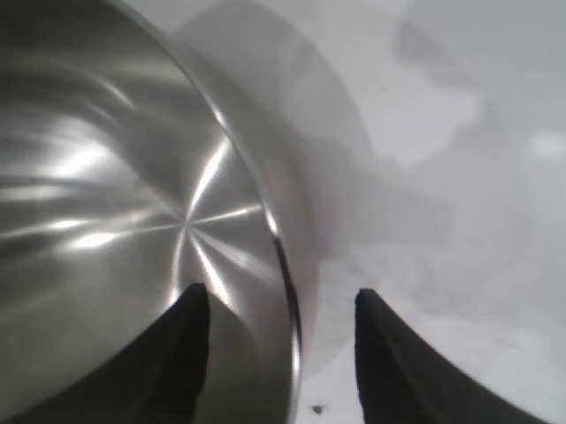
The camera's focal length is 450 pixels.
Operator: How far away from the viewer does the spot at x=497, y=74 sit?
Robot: About 0.193 m from the camera.
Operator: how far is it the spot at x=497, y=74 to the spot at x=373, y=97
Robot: approx 0.054 m
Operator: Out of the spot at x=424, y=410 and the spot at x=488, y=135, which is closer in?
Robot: The nearer one is the spot at x=424, y=410.
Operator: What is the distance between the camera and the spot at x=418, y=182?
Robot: Close to 0.221 m.
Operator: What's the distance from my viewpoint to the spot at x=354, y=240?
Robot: Looks like 0.242 m.
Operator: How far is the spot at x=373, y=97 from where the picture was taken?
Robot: It's roughly 0.221 m from the lens.
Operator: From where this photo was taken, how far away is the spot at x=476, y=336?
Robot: Approximately 0.221 m.
